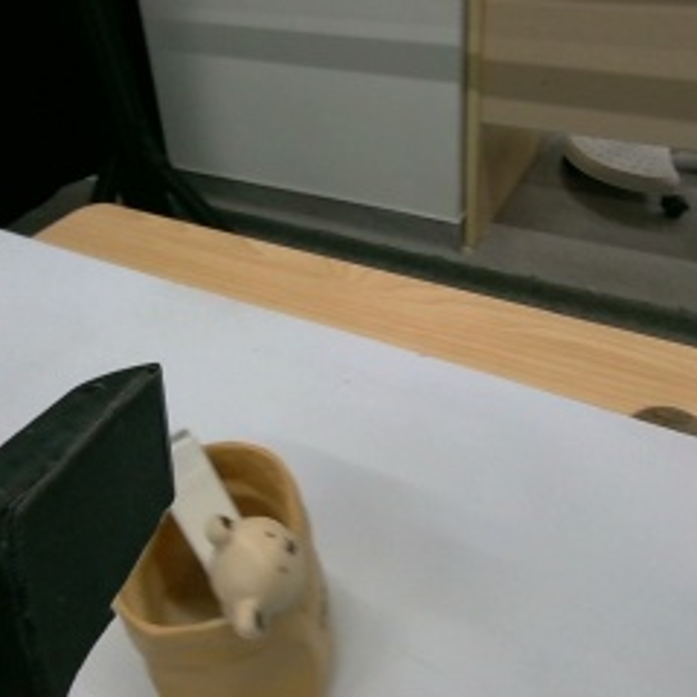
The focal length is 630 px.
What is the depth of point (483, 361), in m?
0.408
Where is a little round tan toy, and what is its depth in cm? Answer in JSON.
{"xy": [259, 570], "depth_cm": 17.6}
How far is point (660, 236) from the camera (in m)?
1.571
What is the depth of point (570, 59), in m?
1.220
